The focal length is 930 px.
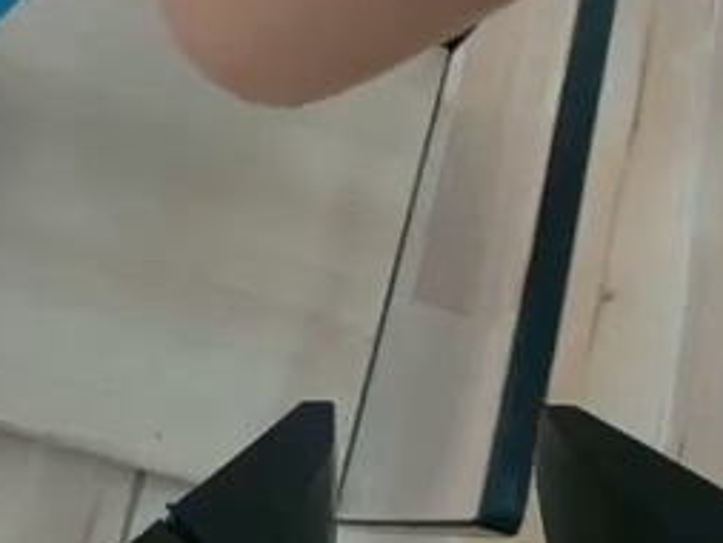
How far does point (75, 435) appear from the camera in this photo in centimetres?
30.8

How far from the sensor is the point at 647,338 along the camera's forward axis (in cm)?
43.9

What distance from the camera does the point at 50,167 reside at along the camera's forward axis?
329mm

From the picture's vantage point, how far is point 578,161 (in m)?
0.23

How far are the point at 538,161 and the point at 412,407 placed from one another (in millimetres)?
138

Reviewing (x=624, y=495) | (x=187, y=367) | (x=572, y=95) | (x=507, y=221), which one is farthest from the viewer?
(x=507, y=221)

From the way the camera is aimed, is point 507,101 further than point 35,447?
Yes

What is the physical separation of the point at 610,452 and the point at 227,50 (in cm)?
16.5

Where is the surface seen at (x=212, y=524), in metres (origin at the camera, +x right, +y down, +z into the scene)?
(-0.012, 0.020, 0.073)

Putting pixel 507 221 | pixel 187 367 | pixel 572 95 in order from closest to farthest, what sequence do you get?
pixel 572 95 < pixel 187 367 < pixel 507 221

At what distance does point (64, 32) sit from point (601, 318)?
26.5cm

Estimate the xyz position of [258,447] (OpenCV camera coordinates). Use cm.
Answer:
(-1.0, 1.7, 9.2)

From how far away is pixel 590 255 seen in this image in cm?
44.2

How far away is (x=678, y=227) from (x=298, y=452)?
1.339 feet

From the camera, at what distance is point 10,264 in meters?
0.32

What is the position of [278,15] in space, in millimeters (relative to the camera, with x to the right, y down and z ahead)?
(-19, -57, 209)

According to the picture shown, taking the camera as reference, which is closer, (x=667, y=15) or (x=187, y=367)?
(x=187, y=367)

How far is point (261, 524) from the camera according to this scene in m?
0.07

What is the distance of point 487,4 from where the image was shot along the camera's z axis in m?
0.19

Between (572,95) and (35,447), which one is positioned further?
(35,447)

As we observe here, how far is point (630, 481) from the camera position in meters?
0.08

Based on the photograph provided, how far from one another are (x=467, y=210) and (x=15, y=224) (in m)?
0.20

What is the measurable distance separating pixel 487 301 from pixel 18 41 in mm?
222
